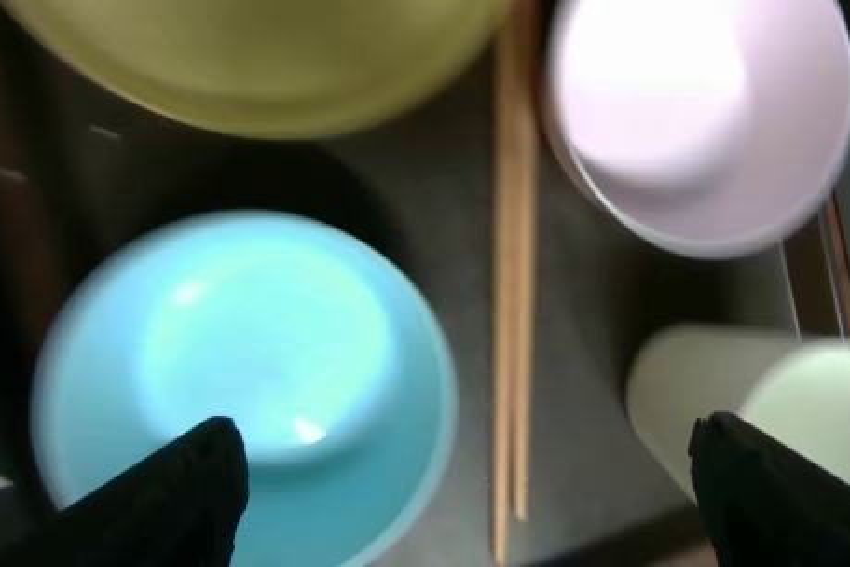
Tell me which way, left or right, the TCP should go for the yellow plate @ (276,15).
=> My answer: left.
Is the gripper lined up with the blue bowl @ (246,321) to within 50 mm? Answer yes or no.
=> no
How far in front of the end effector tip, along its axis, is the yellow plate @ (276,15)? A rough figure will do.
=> Something like 17 cm.
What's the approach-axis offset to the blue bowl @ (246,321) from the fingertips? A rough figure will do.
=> That'd be 12 cm.
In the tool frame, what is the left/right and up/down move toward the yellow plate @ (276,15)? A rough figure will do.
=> Go 7 cm to the left and 5 cm up.
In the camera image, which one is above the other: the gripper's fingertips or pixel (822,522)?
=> In the camera image, the gripper's fingertips are above pixel (822,522).
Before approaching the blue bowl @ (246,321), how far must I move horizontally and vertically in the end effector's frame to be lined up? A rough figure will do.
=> To center the blue bowl @ (246,321) on the tool axis, the gripper moves 8 cm to the left and 6 cm down.
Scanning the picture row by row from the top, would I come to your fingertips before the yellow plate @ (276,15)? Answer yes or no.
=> No.
